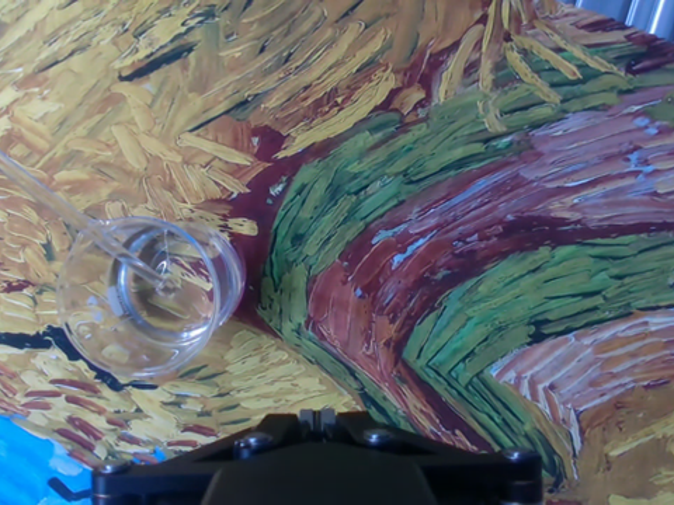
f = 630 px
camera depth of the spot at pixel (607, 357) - 48.0 cm
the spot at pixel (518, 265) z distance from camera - 47.6 cm
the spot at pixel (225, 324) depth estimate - 48.0 cm
